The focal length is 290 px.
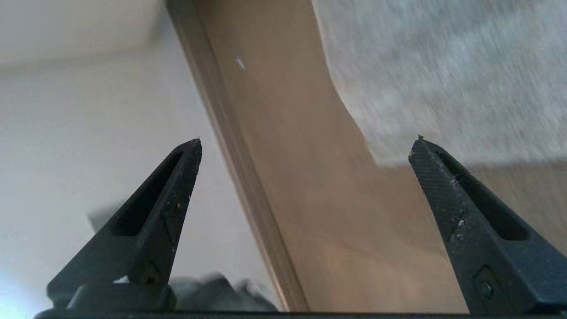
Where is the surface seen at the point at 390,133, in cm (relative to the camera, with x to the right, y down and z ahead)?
(14.3, -3.9, 38.5)

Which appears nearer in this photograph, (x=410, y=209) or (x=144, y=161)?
(x=410, y=209)

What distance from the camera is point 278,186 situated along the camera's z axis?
713 mm

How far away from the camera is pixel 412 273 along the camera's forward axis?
449mm

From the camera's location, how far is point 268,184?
0.76 m

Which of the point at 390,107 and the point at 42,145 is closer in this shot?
the point at 390,107

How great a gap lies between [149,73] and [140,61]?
3.3 cm

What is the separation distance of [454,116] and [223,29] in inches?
22.09

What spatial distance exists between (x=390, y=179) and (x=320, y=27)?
0.24 meters

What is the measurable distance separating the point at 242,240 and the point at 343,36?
555mm

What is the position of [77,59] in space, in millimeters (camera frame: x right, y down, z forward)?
(-432, -215, 593)

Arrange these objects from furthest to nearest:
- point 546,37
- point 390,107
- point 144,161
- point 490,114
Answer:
point 144,161 → point 390,107 → point 490,114 → point 546,37

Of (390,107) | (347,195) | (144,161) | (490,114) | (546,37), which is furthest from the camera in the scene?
(144,161)

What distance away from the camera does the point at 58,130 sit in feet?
1.88

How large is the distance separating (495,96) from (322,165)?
313 mm

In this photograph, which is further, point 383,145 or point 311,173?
point 311,173

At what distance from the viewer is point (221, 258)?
71.7 centimetres

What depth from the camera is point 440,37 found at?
0.952 feet

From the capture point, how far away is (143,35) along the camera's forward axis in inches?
23.47

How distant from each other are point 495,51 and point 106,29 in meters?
0.60

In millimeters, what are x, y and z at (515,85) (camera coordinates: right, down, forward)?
(207, -69, 254)

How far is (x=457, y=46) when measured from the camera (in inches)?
11.06

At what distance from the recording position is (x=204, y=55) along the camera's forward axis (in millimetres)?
721
